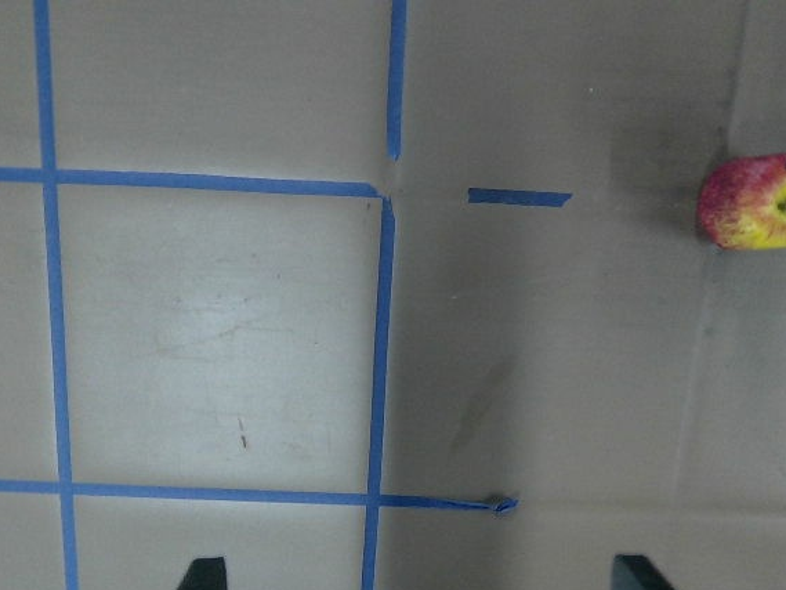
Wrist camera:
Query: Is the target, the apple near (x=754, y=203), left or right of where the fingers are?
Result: Right.
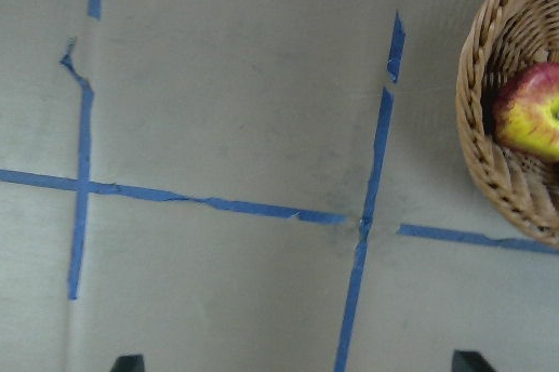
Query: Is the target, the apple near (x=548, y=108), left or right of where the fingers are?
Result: Right.
